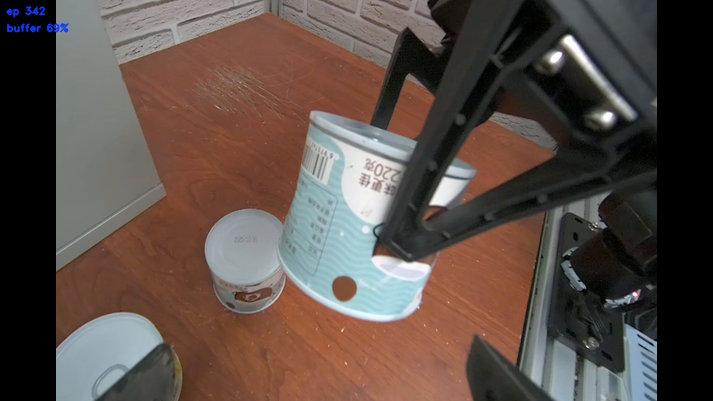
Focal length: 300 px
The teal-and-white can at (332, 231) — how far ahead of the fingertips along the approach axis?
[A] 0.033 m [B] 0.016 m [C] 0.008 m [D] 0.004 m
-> A
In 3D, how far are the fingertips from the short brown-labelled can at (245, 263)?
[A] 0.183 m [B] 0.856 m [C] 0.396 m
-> A
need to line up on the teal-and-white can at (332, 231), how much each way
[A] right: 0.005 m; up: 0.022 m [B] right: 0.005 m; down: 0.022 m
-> A
